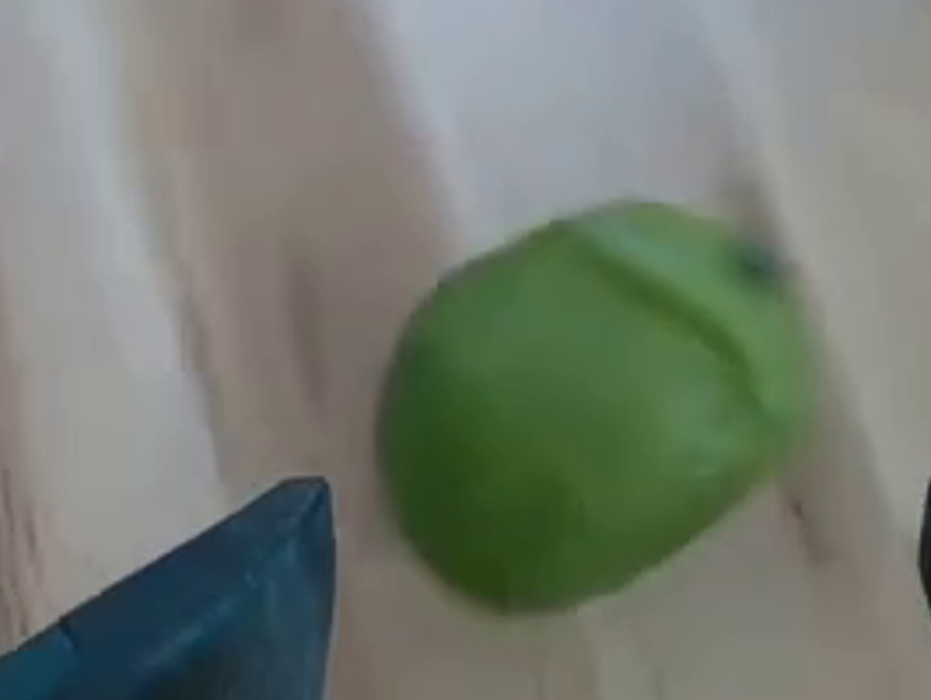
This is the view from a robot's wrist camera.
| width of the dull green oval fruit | 2 in |
